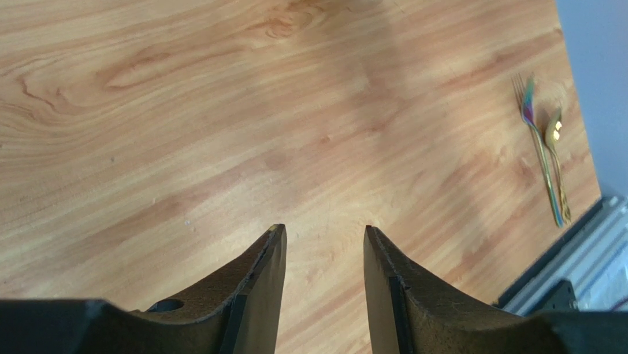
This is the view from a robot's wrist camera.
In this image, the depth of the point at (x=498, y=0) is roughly 17.4 inches.
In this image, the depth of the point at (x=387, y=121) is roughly 14.3 inches.
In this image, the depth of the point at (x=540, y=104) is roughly 18.9 inches.
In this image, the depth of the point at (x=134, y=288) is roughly 10.2 inches.
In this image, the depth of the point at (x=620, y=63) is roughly 19.7 inches.
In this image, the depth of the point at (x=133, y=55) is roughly 10.3 inches.
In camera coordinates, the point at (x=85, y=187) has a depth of 9.7 inches.
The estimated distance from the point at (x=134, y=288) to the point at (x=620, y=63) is 25.1 inches.
